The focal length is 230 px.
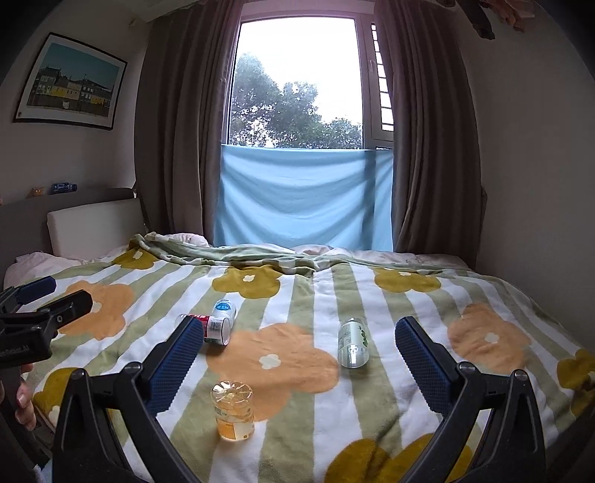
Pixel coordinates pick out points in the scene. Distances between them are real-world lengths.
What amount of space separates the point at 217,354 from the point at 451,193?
132.7cm

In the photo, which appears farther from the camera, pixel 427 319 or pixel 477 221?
pixel 477 221

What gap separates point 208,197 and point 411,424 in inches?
50.63

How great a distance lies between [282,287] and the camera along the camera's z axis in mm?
734

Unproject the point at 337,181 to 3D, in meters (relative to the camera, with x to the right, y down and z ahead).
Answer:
(0.228, -0.414, 1.266)

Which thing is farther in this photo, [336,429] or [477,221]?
[477,221]

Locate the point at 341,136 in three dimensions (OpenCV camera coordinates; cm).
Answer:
(25.8, -69.7, 122.5)

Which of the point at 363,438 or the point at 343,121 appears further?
the point at 343,121

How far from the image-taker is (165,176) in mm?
1088

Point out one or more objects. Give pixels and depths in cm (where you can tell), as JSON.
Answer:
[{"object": "bed", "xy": [483, 297], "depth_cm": 52.8}, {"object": "clear cup", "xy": [351, 344]}]

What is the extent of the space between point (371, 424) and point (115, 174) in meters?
1.551

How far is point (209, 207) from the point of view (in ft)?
3.954

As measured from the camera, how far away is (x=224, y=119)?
1097mm

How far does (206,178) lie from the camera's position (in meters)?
1.139

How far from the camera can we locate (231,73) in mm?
1041

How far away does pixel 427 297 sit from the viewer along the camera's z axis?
0.596m

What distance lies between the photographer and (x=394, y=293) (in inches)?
25.24

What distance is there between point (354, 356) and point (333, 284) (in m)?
0.345
